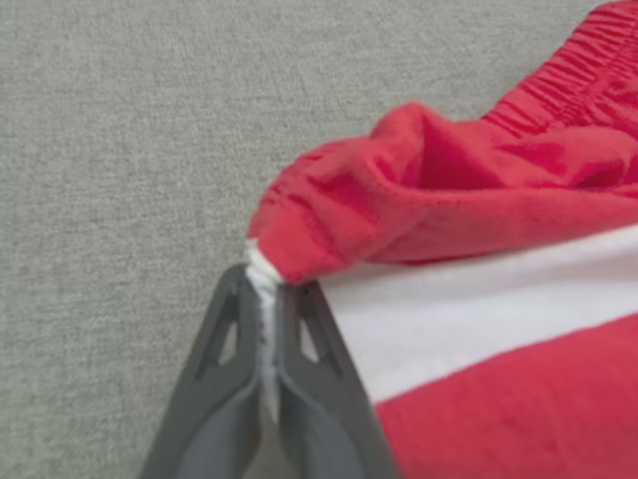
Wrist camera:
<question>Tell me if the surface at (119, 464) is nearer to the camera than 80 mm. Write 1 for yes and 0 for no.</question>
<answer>0</answer>
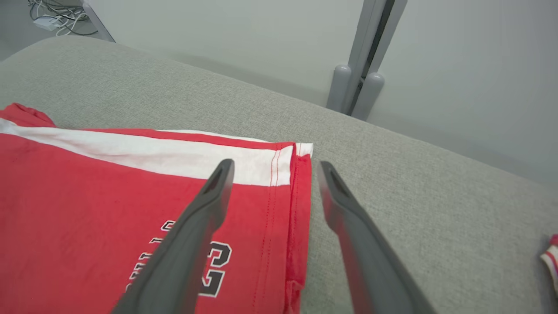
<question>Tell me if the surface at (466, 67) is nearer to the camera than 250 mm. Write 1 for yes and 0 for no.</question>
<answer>0</answer>
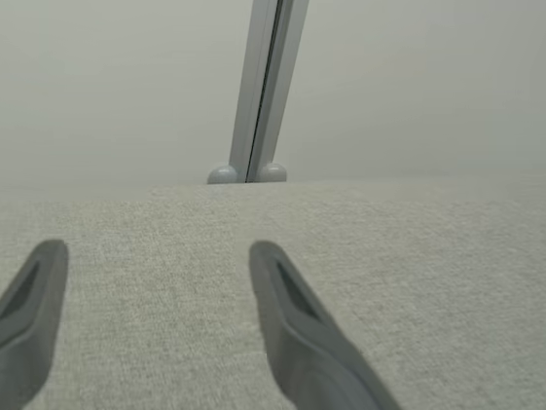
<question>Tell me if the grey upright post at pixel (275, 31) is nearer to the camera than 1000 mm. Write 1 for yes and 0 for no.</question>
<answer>1</answer>
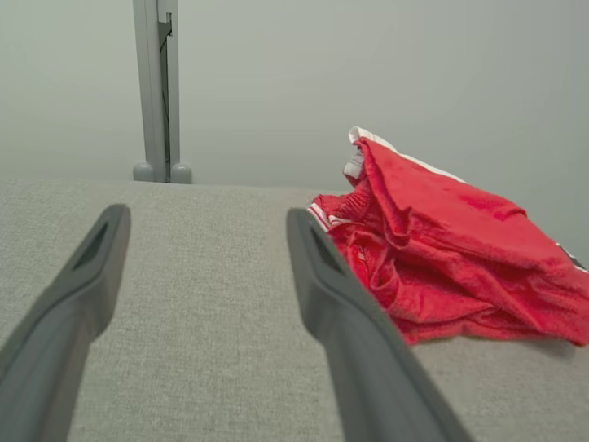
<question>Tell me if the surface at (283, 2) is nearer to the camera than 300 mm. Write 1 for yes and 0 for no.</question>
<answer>0</answer>
